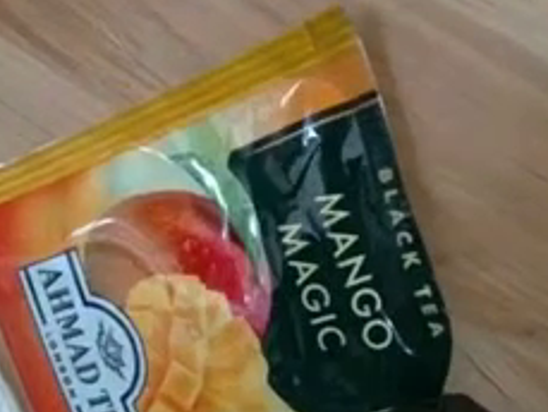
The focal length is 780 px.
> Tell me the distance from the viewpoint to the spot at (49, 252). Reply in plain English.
12.0 cm or so.
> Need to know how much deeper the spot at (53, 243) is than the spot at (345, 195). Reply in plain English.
It's 2.3 cm deeper.
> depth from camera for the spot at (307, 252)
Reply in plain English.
Around 10.0 cm.
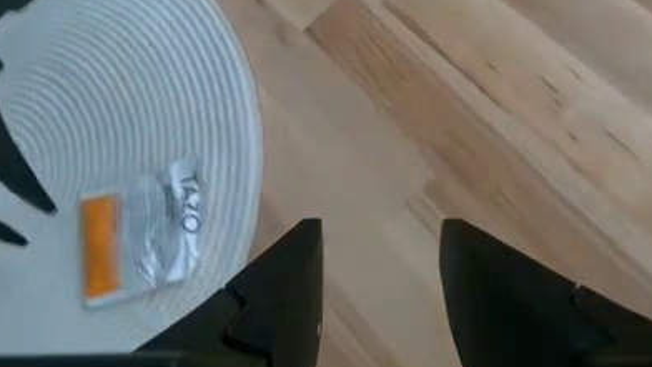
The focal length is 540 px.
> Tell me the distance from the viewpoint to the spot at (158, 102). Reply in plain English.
32.2 cm or so.
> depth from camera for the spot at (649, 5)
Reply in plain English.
Around 26.4 cm.
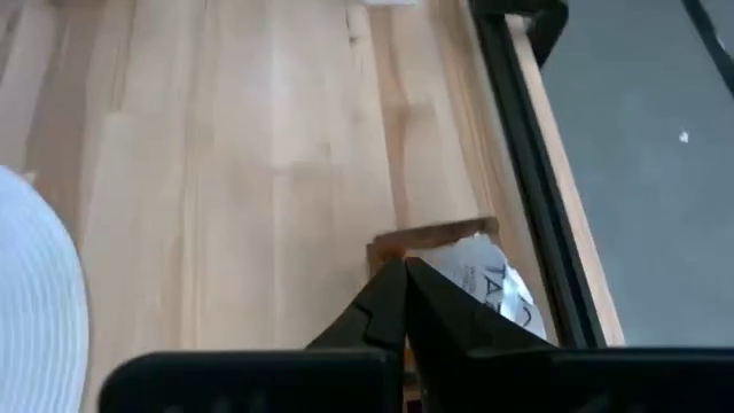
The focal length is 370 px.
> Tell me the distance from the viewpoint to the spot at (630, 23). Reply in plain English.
146.0 cm or so.
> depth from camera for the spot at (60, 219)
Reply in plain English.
Around 26.4 cm.
